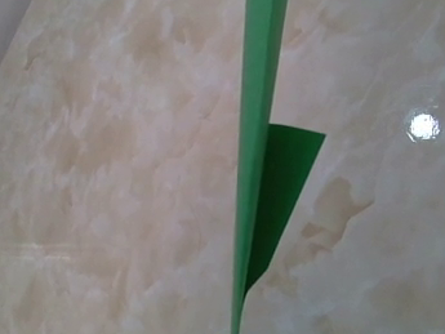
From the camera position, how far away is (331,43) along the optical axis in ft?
0.92

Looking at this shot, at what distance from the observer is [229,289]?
30.8cm

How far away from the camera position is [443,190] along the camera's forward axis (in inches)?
9.02

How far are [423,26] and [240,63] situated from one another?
0.383 feet

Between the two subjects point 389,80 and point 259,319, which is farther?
point 259,319

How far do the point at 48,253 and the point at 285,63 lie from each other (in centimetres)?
28.7

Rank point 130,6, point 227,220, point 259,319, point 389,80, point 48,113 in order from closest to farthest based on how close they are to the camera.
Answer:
point 389,80, point 259,319, point 227,220, point 130,6, point 48,113

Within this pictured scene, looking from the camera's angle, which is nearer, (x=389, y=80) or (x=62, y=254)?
(x=389, y=80)

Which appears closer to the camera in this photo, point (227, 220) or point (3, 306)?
point (227, 220)

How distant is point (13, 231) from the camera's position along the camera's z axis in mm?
511

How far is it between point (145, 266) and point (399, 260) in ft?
0.62

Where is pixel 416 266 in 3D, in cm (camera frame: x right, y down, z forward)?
(9.0, 4.6, 23.3)

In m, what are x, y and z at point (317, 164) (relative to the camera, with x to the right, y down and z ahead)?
(0.052, -0.001, 0.276)

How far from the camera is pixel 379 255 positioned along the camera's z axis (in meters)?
0.24

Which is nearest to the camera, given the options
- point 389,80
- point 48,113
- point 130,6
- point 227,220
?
point 389,80

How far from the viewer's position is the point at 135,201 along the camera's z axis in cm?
38.0

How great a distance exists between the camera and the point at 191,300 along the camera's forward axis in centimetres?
32.8

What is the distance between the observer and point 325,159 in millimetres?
273

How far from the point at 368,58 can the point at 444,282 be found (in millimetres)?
118

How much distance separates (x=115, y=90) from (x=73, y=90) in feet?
0.22

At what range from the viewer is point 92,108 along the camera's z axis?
0.44 meters

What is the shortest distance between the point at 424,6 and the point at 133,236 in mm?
246

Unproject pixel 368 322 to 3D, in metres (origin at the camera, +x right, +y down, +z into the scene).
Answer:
(0.071, 0.076, 0.245)
